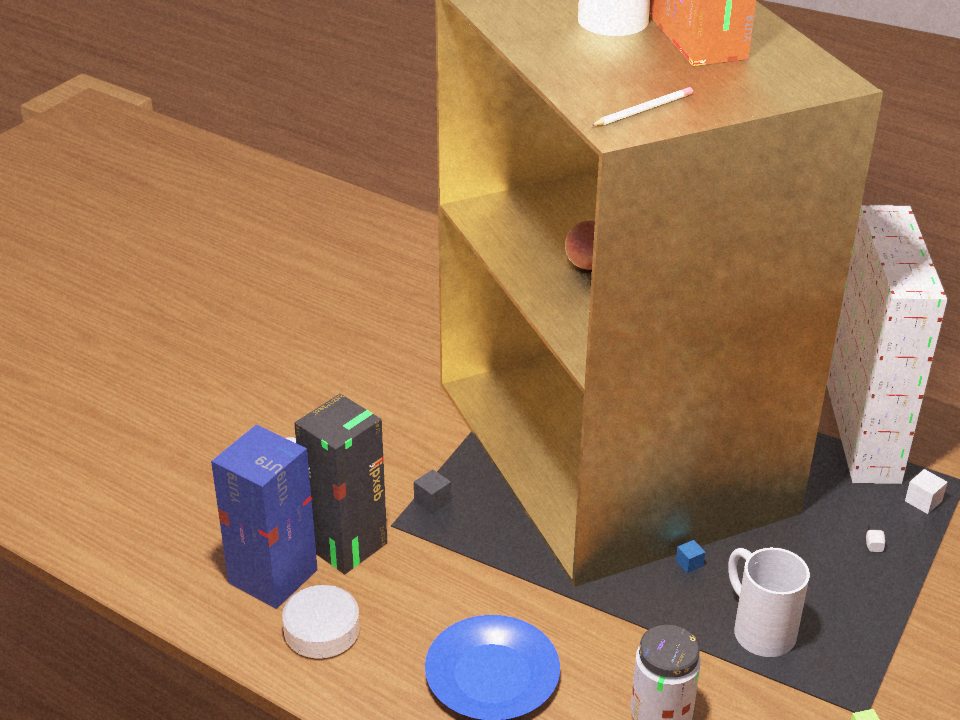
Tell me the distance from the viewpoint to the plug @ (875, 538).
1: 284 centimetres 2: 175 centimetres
2
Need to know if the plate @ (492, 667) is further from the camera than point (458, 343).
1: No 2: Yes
1
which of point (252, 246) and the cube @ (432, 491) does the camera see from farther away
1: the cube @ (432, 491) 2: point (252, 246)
2
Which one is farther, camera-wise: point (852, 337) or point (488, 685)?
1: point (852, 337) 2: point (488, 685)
1
